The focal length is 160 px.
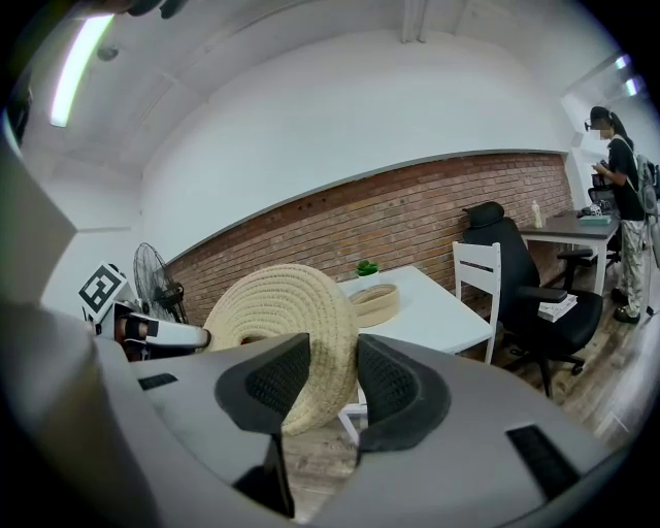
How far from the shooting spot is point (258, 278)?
0.152 m

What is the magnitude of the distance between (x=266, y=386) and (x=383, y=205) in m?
1.150

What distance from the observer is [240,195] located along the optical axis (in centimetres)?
107.6

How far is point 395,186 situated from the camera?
1.005 meters

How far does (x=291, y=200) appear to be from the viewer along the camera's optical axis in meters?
1.066

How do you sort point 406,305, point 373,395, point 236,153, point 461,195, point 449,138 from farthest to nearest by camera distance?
point 236,153 → point 461,195 → point 449,138 → point 406,305 → point 373,395

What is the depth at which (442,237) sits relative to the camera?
0.989 m

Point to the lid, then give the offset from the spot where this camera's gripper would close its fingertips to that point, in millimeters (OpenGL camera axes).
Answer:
(276,308), offset (-42, 10, -26)

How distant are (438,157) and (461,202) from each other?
373 mm

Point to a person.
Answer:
(622, 206)

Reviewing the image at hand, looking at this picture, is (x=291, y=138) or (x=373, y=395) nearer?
(x=373, y=395)

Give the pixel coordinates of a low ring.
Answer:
(373, 302)

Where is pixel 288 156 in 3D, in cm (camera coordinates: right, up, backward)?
(-31.0, 74.2, -96.7)

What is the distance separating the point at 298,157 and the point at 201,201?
3.314 ft

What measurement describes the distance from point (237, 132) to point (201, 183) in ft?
1.871

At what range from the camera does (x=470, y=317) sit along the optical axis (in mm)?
337

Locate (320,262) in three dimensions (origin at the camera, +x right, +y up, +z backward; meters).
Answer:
(-0.089, -0.013, -1.185)

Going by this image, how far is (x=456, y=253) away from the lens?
0.829 m

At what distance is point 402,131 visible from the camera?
2.666 ft

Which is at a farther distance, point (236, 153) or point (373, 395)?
point (236, 153)
